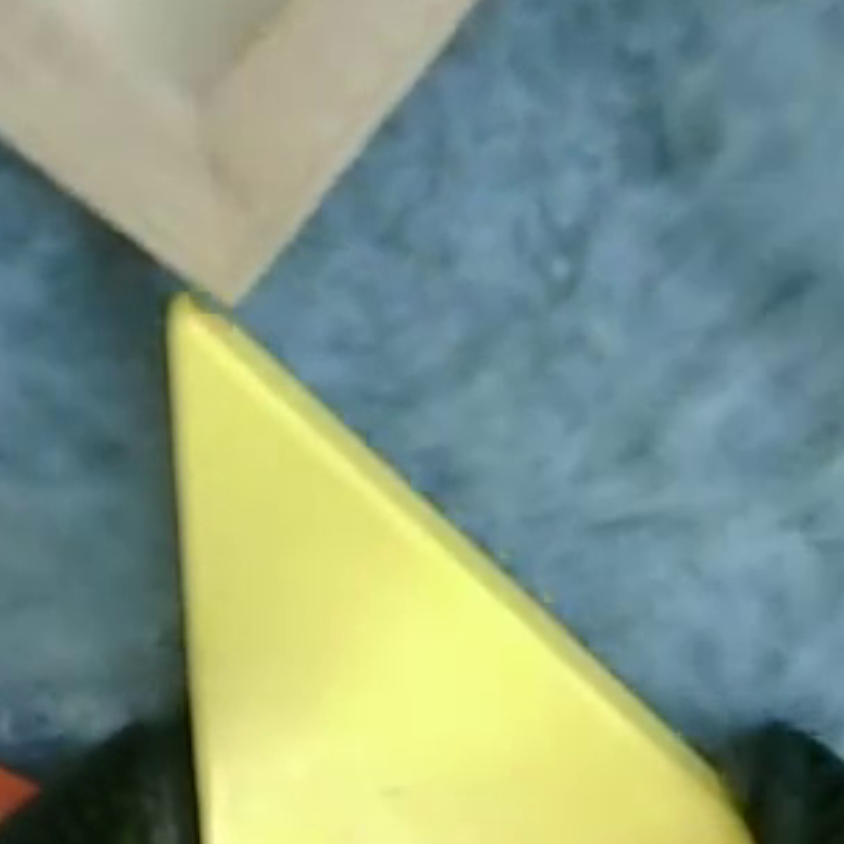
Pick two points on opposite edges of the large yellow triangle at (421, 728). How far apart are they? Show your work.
Physical size: about 3.9 cm
Opposite edges: (199, 743), (651, 713)
Size in pixels = sqrt((651 - 199)^2 + (743 - 713)^2) = 453 px
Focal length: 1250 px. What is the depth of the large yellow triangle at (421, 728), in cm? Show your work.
Depth = focal length * physical size / size in pixels = 1250 * 3.9 / 453 = 10.8 cm
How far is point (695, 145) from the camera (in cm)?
9.4
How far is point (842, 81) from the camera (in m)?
0.091
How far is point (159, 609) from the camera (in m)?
0.113
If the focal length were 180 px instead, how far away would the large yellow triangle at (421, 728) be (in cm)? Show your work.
Depth = focal length * physical size / size in pixels = 180 * 3.9 / 453 = 1.5 cm
